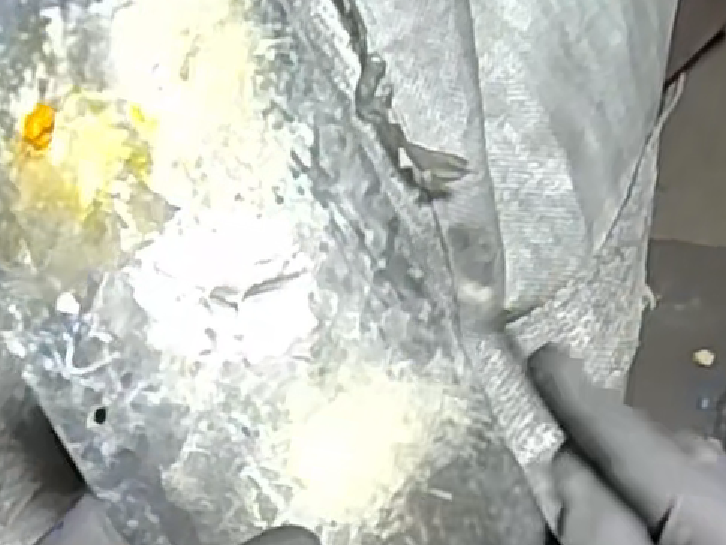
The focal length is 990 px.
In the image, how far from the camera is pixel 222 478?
0.878 ft

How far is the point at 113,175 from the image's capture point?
0.26 m

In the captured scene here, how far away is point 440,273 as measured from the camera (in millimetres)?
478

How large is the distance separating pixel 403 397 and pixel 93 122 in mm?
119

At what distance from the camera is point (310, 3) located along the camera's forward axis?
444 millimetres

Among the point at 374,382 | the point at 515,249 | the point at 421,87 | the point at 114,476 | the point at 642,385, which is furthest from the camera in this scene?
the point at 642,385

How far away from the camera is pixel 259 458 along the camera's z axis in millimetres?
273

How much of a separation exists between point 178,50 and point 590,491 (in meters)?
0.17

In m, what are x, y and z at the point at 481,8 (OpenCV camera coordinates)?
(0.059, -0.134, 0.545)

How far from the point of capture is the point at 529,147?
54.2 centimetres

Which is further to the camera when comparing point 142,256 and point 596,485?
point 596,485

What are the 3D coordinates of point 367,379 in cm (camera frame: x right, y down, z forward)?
(0.1, 3.2, 29.2)

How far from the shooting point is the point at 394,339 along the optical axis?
0.30 metres

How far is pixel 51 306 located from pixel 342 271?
0.09 meters

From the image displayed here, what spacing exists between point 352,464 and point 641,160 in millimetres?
364

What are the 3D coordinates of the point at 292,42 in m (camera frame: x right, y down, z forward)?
(-0.021, -0.064, 0.290)

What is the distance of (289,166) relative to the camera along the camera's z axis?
0.29 metres

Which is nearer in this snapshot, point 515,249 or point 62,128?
point 62,128

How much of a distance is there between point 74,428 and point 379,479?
9.3 cm

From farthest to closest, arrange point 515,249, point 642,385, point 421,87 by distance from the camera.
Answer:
point 642,385
point 515,249
point 421,87

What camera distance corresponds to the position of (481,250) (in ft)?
1.62

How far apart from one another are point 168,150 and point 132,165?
0.01m
